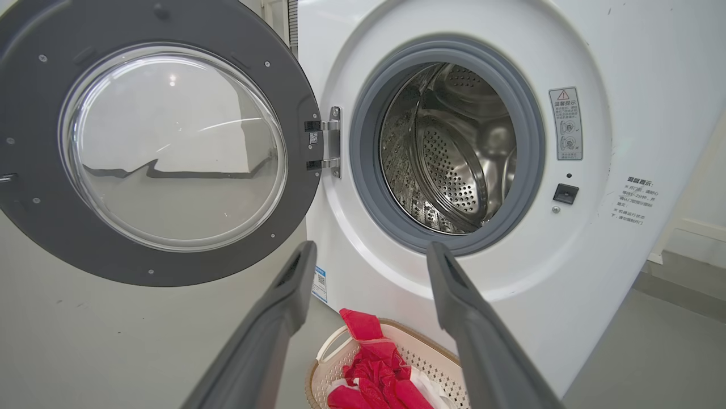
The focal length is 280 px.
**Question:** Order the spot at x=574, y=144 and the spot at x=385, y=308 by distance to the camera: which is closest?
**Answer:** spot at x=574, y=144

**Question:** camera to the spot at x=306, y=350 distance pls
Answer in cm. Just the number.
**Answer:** 67.6

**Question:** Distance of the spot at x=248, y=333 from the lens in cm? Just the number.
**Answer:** 7.0

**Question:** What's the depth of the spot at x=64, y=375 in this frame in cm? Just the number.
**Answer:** 59.0

